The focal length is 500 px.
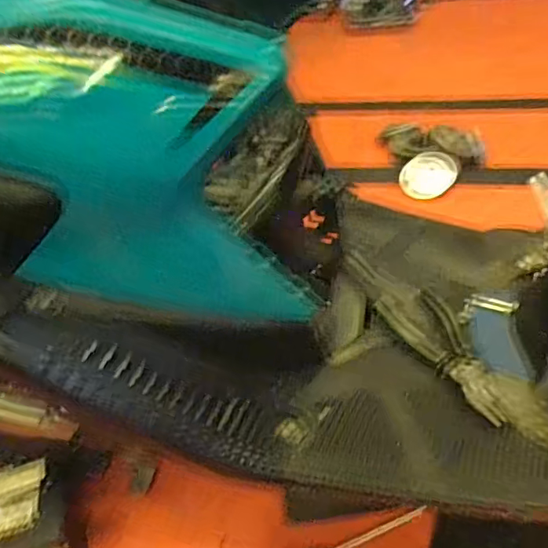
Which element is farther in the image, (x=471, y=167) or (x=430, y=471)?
(x=471, y=167)

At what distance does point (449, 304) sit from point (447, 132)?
2.928 ft

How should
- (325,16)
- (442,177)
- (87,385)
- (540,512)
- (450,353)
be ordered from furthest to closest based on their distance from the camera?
(325,16)
(442,177)
(450,353)
(540,512)
(87,385)

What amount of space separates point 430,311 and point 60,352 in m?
0.403

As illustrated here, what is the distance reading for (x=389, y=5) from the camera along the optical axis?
7.651ft

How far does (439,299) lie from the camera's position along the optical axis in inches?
23.26

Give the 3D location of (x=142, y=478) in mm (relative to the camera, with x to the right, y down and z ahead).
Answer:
(-188, 293, 718)

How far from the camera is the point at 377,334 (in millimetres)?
555

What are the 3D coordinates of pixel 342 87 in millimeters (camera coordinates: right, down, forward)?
(271, -736, 1979)

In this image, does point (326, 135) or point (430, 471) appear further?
point (326, 135)

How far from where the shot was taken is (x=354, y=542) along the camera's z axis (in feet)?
2.132

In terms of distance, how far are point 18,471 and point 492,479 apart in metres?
0.607

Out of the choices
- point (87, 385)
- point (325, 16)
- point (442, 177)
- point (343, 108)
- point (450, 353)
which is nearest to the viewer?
point (87, 385)

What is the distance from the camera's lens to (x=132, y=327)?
0.365m

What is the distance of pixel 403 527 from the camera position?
655 millimetres

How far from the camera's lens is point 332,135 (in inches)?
76.66

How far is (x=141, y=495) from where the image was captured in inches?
28.05

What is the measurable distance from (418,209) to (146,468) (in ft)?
2.964

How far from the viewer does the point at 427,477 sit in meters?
0.457

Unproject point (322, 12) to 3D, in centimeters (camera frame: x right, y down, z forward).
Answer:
(24.6, -133.5, 255.7)

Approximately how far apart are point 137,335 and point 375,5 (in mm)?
2470

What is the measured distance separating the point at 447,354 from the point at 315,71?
5.645 feet

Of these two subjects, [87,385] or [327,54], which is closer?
[87,385]
